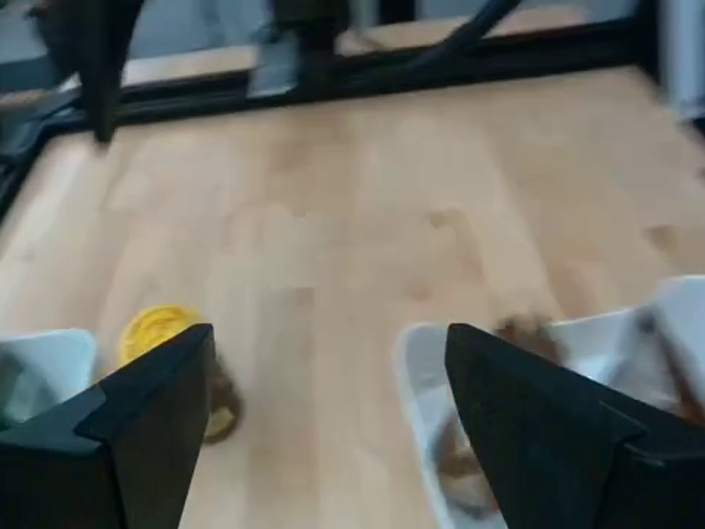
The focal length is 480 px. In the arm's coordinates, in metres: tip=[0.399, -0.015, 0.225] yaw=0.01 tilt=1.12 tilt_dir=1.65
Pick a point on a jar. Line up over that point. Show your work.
Jar: pixel (153, 328)
Spot straight below the gripper: below the picture
Gap right in the picture ~ -0.102 m
Gap up in the picture ~ 0.100 m
Picture right, in the arm's axes = (cos(yaw), sin(yaw)) = (cos(0.01), sin(0.01)) = (1.000, 0.010)
Picture up, in the arm's axes = (-sin(yaw), cos(yaw)) = (-0.010, 1.000)
Move = gap right * picture right + gap up * picture up = -0.102 * (1.000, 0.010) + 0.100 * (-0.010, 1.000) = (-0.103, 0.099) m
New position = tip + move = (0.399, -0.015) + (-0.103, 0.099) = (0.296, 0.084) m
Length of the move = sqrt((-0.103)**2 + 0.099**2) = 0.143 m
Lined up to begin with (within 0.02 m)? 0.143 >= 0.02, so no
